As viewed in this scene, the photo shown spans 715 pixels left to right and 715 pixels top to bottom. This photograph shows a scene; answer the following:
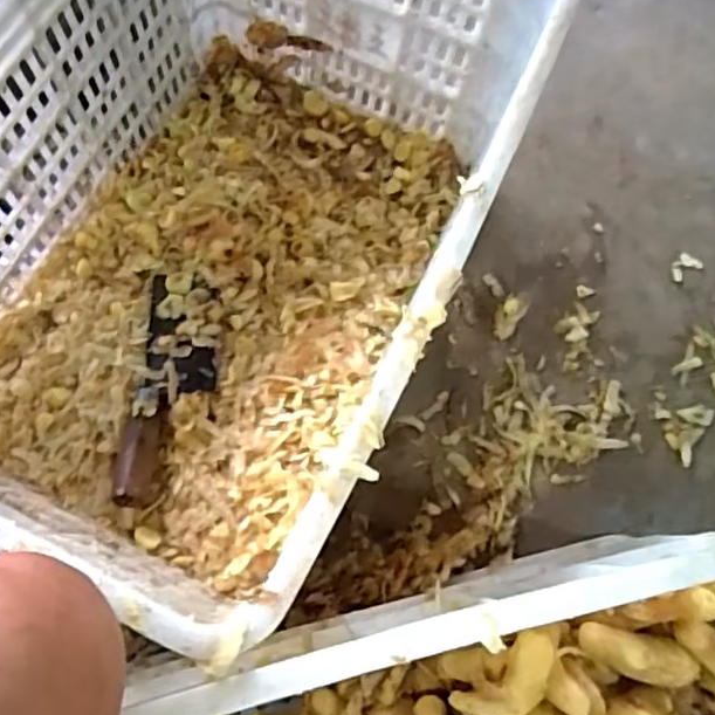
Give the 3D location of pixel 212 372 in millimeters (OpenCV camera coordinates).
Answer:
(-125, 9, 586)

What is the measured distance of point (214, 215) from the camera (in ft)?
2.11

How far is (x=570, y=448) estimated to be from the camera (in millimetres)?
686

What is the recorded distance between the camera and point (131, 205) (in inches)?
26.20

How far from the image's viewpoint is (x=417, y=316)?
1.312 feet

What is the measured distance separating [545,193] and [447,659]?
489mm

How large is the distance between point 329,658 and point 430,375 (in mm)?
365

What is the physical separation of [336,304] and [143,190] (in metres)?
0.23

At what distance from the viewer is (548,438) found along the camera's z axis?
686mm

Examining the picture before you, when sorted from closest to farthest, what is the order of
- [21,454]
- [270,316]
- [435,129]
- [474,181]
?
[474,181]
[21,454]
[270,316]
[435,129]

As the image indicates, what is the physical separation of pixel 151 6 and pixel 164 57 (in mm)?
62

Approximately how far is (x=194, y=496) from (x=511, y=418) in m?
0.31

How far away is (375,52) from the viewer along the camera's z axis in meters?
0.64

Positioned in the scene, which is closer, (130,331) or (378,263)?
(130,331)

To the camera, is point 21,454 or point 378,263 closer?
point 21,454

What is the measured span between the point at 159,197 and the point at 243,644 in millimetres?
448

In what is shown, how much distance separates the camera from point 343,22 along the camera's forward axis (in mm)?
621

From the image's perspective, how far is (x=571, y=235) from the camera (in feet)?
2.44

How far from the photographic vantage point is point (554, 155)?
0.77 metres

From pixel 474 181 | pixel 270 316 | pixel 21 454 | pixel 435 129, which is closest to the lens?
pixel 474 181

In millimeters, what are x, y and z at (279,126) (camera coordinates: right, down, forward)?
(-87, -252, 722)

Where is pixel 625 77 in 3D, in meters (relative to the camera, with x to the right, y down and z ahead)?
(0.316, -0.337, 0.816)
